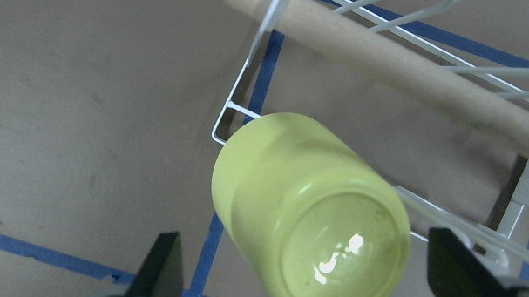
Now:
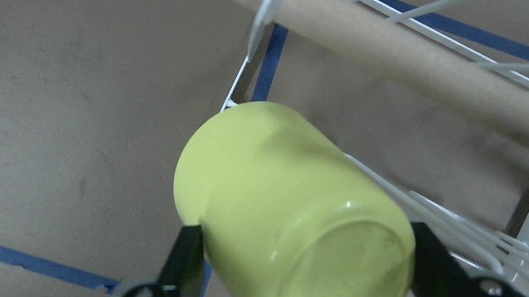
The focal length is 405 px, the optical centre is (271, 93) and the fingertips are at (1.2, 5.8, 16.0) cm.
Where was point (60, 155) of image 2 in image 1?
[71, 153]
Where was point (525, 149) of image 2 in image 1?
[503, 146]
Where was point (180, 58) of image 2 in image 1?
[184, 63]
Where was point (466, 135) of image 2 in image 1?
[449, 135]
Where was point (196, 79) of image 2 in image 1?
[199, 82]
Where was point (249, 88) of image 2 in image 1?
[248, 90]
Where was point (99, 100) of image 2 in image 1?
[108, 102]
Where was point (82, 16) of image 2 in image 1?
[93, 24]
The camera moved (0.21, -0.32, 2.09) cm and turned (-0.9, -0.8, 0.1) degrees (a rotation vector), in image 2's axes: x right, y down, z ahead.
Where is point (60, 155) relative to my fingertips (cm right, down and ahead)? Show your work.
Match in image 1: (71, 153)
Lens distortion: small
Without the rotation = (71, 153) rotated by (0.9, 0.8, -0.1) degrees = (79, 146)
Shift in x = 79 - 60 = 19 px
Pixels from centre = 79 - 271 = -192 px
Depth = (focal length · move right - pixels from centre · move ahead) / shift = (405 · 0.21 - (-192) · 2.09) / 19 = (85.05 - (-401.28)) / 19 = 486.33 / 19 = 25.6 cm
Right of the camera = (x - centre x) · depth / focal length = (60 - 271) · 25.6 / 405 = -13.3 cm
Down from the camera = (y - centre y) · depth / focal length = (155 - 93) · 25.6 / 405 = 3.9 cm
Offset = (right, down, depth) - fingertips = (-13.3, 3.9, 25.6) - (1.2, 5.8, 16.0) = (-14.5, -1.9, 9.6) cm
Between the fingers? no
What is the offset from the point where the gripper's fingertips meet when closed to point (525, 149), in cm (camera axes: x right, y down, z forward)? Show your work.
Match in image 1: (503, 146)
Lens distortion: small
Without the rotation = (503, 146) rotated by (0.9, 0.8, -0.1) degrees = (510, 140)
Shift in x = 510 - 525 = -15 px
Pixels from centre = 510 - 271 = 239 px
Depth = (focal length · move right - pixels from centre · move ahead) / shift = (405 · 0.21 - 239 · 2.09) / (-15) = (85.05 - 499.51) / (-15) = -414.46 / (-15) = 27.6 cm
Right of the camera = (x - centre x) · depth / focal length = (525 - 271) · 27.6 / 405 = 17.3 cm
Down from the camera = (y - centre y) · depth / focal length = (149 - 93) · 27.6 / 405 = 3.8 cm
Offset = (right, down, depth) - fingertips = (17.3, 3.8, 27.6) - (1.2, 5.8, 16.0) = (16.1, -2.0, 11.6) cm
Between the fingers? no
